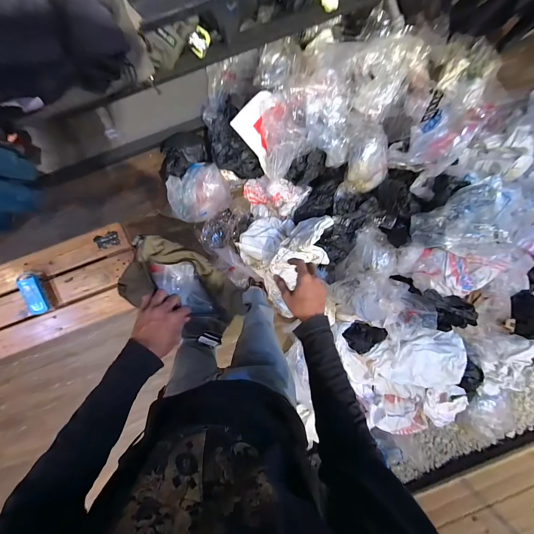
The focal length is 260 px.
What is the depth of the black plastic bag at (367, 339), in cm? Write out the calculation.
Opposite edges: (352, 350), (383, 328)
Physical size ~ 17.5 cm
Apparent size = sqrt((383 - 352)**2 + (350 - 328)**2) = 38 px
Distance from the camera = focal length * physical size / apparent size = 260 * 17.5 / 38 = 119.7 cm
